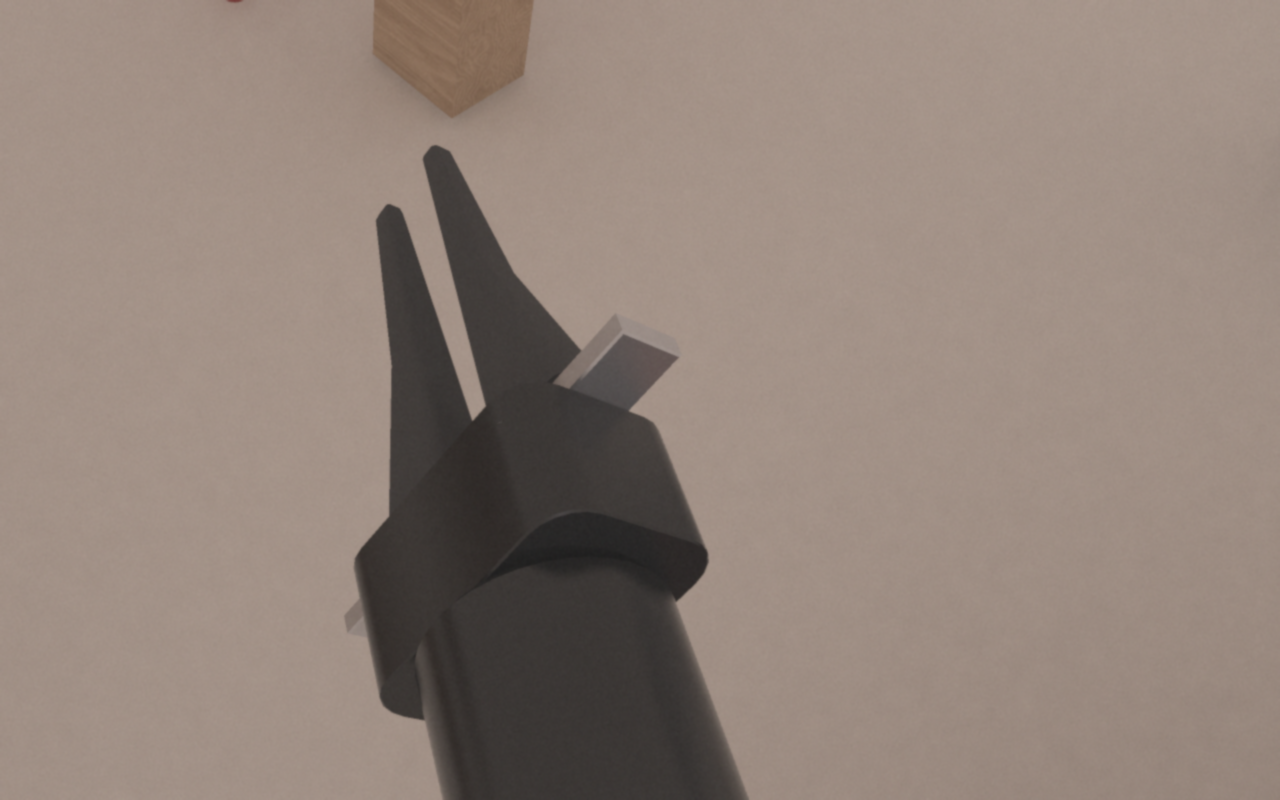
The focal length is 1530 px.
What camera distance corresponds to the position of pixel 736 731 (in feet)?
4.239

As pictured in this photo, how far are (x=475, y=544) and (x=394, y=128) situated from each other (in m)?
1.392

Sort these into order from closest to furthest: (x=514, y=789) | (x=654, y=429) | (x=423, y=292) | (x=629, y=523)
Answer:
(x=514, y=789)
(x=629, y=523)
(x=654, y=429)
(x=423, y=292)

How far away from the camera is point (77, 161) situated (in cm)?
153.2

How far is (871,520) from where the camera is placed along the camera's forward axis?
1438mm

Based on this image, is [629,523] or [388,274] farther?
[388,274]

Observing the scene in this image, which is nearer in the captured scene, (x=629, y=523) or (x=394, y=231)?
(x=629, y=523)

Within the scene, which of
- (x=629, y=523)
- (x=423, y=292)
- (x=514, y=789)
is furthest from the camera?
(x=423, y=292)

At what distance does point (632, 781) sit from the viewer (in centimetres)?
25.3

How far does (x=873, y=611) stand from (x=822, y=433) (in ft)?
0.636

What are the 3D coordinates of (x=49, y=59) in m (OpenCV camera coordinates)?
(-0.621, -0.358, 1.605)

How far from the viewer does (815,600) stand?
1.378m

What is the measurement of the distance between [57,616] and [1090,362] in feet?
3.390

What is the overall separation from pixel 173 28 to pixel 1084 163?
1.038m

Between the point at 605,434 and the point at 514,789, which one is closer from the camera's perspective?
the point at 514,789

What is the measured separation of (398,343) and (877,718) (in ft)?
3.372

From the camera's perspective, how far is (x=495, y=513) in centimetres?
29.0

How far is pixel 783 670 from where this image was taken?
1.332 meters

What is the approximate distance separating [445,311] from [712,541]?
351 mm

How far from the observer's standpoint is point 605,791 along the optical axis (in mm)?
251

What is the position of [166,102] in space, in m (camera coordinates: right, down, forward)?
(-0.495, -0.311, 1.597)

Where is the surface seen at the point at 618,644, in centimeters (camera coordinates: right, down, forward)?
(-0.4, 4.4, 27.3)

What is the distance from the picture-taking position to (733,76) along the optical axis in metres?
1.761
